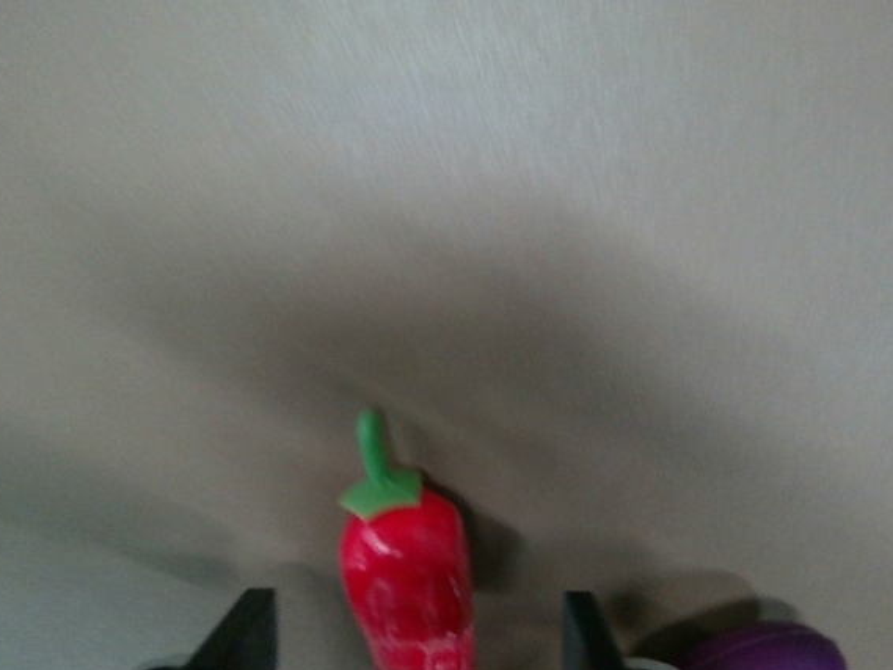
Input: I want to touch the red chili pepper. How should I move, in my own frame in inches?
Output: left by 0.0in, up by 0.9in, back by 1.0in
